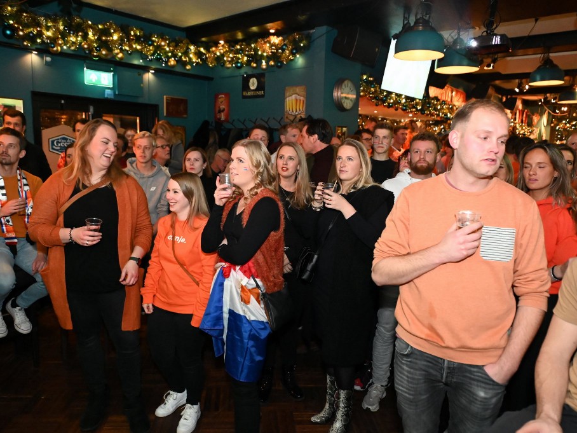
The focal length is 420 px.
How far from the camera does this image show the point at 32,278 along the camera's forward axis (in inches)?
131

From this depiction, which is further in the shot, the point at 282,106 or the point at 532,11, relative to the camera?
the point at 282,106

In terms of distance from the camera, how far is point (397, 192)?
2.99m

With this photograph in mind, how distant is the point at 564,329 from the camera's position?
4.49 feet

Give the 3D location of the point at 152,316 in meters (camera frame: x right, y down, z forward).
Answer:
(-0.81, 0.60, 2.50)

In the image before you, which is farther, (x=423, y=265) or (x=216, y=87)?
(x=216, y=87)

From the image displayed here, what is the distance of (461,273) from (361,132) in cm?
442

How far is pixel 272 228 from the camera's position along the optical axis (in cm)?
208

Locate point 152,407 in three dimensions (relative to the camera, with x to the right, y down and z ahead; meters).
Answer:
(-0.91, 1.27, 2.78)

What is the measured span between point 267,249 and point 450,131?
1021 mm

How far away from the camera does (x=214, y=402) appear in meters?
2.84

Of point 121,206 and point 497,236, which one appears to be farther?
point 121,206

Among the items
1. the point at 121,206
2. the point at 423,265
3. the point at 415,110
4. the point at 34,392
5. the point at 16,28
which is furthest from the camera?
the point at 415,110

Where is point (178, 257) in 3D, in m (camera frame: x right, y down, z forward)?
(-0.64, 0.24, 2.46)

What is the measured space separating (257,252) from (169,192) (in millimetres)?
782

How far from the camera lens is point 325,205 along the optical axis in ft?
8.09

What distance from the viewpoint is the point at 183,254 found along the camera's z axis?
8.02 ft

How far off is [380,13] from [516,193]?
17.7ft

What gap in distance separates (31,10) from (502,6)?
6150 mm

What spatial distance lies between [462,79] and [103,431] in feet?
41.1

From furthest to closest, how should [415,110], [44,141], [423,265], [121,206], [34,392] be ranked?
1. [415,110]
2. [44,141]
3. [34,392]
4. [121,206]
5. [423,265]

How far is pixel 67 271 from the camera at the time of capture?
2344mm

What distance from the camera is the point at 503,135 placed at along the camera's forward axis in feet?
4.67
